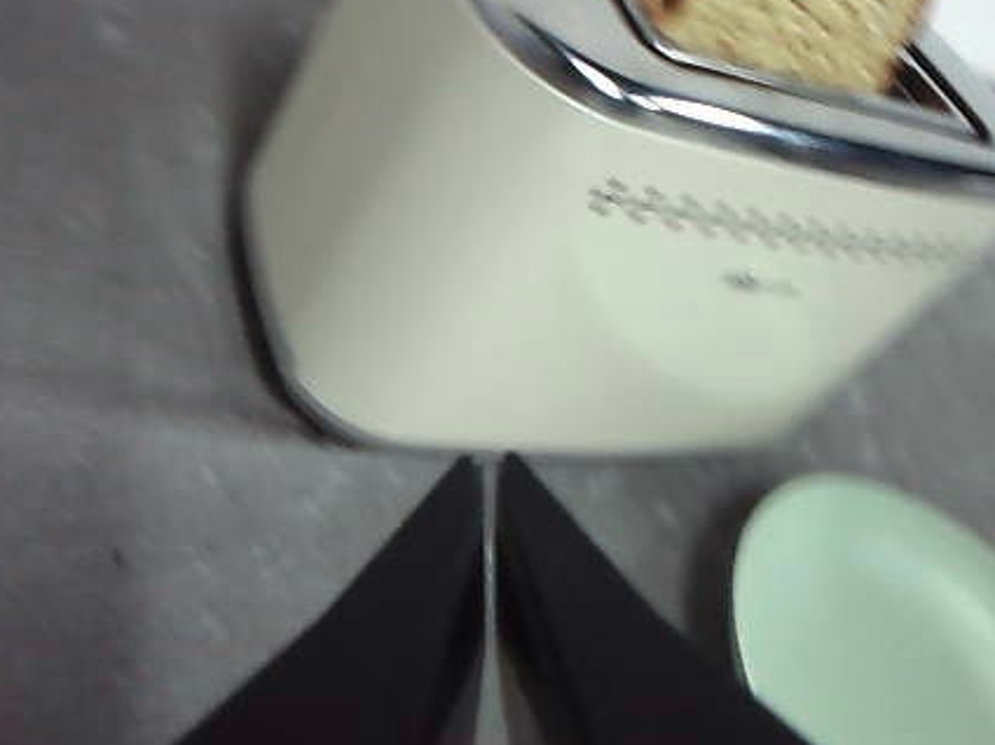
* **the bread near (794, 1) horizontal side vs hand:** right
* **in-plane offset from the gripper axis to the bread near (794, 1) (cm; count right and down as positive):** [9, -2]
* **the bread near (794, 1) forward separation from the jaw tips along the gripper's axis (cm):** 23
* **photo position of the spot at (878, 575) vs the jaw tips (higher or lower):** lower
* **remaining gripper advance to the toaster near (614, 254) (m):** 0.19
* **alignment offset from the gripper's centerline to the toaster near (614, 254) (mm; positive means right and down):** [36, 47]
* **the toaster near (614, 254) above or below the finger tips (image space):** above
